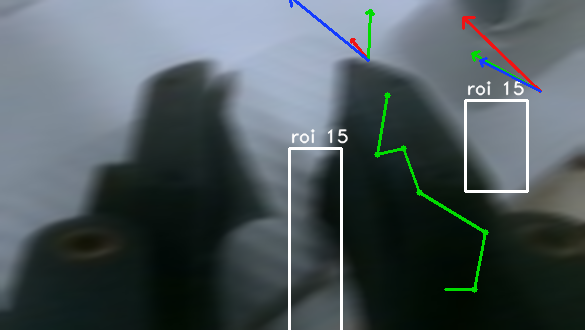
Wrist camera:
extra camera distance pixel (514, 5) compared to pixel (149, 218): 4.3 cm
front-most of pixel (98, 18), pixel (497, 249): Pixel (497, 249)
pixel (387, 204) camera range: 8.1 cm
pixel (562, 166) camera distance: 13.7 cm
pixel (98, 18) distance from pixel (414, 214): 8.8 cm
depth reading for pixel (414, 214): 7.5 cm
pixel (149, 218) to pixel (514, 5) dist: 7.0 cm
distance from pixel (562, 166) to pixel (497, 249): 7.1 cm
